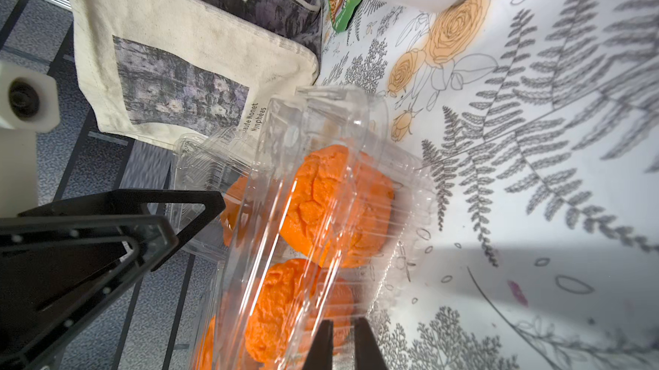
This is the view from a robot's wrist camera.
how far till the fingertips are even with the cloth bag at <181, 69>
[inches]
13.0 inches or so.
How far is the cloth bag displaced vertically from the end effector's aim, in the end effector frame, in inches?
Shift 2.8 inches up to line up.
The cloth bag on the left side of the tool? Write 1 for yes and 0 for no.
1
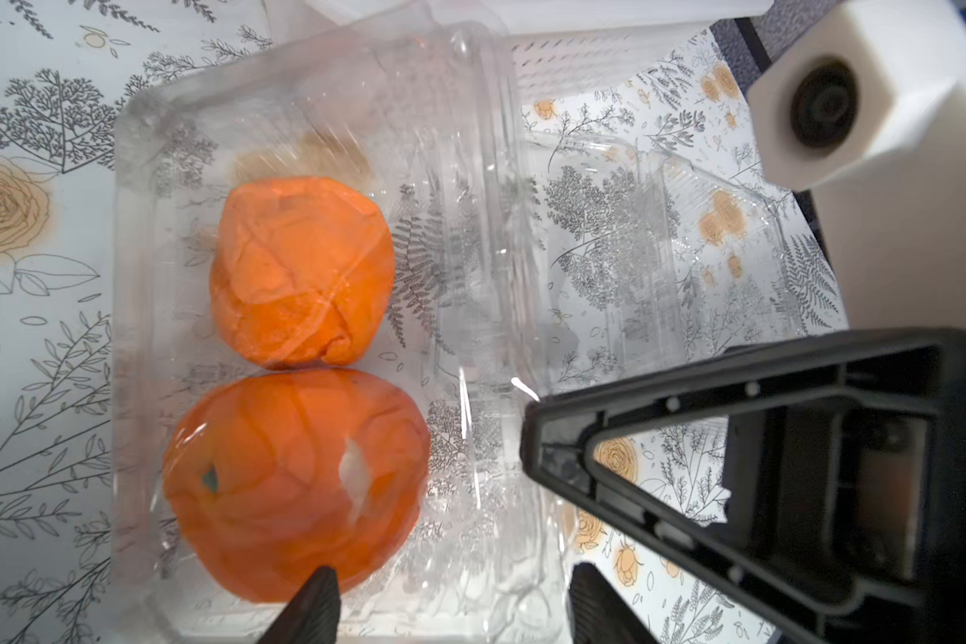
how far till the fingertips are even with the orange at <302, 275>
[inches]
2.5 inches or so.
How far is the orange at <302, 275> displaced vertically from the end effector's aim, in the end effector frame, in inches?
Shift 2.0 inches up to line up.
The orange at <302, 275> on the left side of the tool? Write 1 for yes and 0 for no.
1
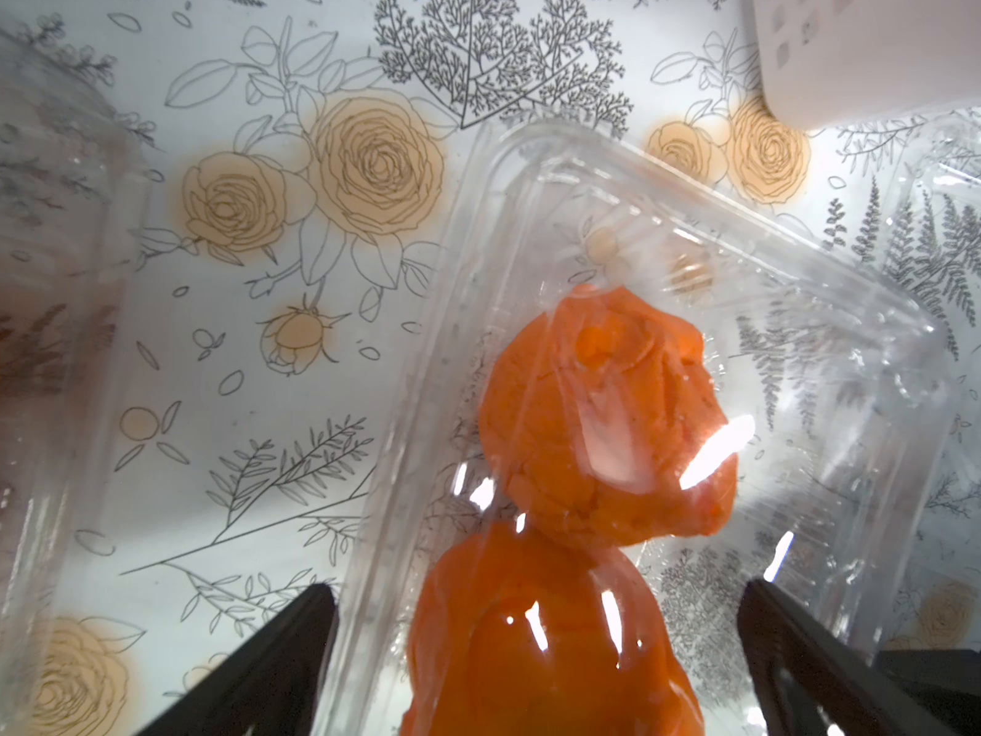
how far till the fingertips are even with the container at <40, 183>
[inches]
2.1 inches or so.
How far is the container at <40, 183> displaced vertically from the end effector's aim, in the end effector frame, in inches?
Shift 3.1 inches up to line up.
The container at <40, 183> on the left side of the tool? Write 1 for yes and 0 for no.
1
